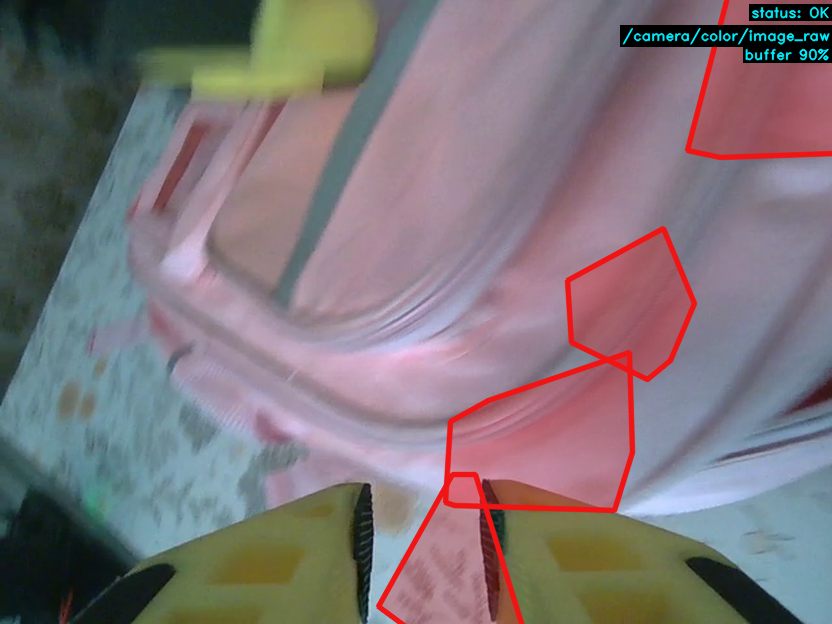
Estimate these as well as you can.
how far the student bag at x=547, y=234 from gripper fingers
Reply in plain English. 3.0 in from the fingertips.
